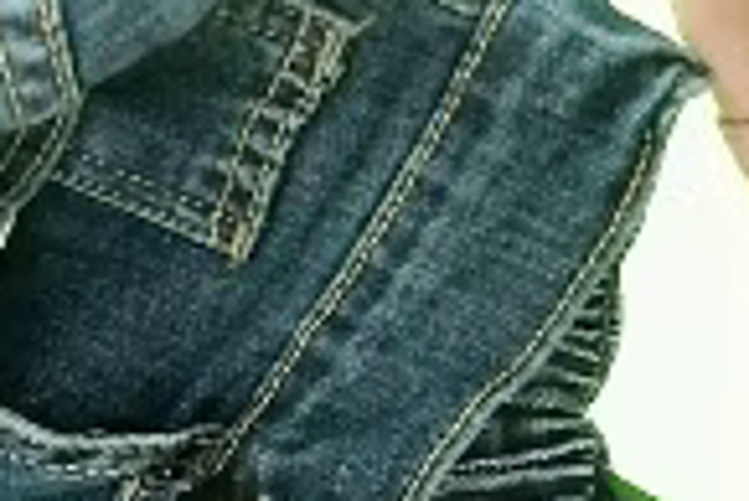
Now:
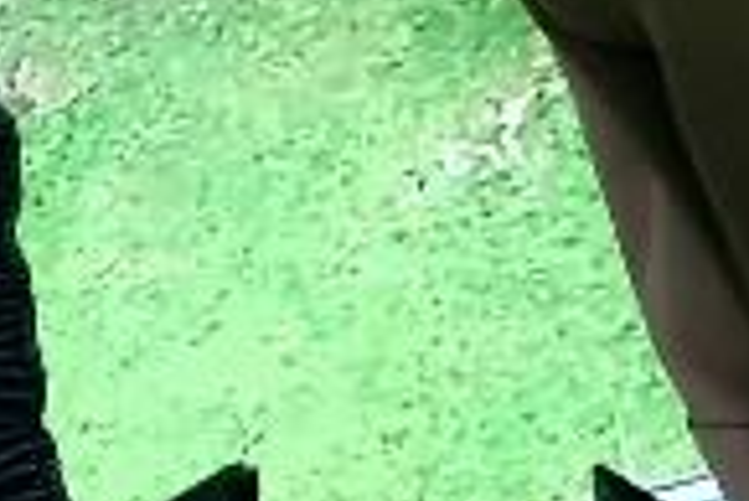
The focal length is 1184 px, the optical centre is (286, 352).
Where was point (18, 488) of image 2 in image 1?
moved
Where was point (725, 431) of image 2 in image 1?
out of view
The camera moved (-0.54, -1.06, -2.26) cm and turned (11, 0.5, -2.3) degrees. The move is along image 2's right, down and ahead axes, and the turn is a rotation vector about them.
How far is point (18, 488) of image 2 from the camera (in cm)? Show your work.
Match in image 1: it moved, so can't triangulate
Estimated depth ≈ 27.1 cm
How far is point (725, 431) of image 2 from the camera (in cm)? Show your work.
Match in image 1: out of view, so can't triangulate
Estimated depth ≈ 22.1 cm
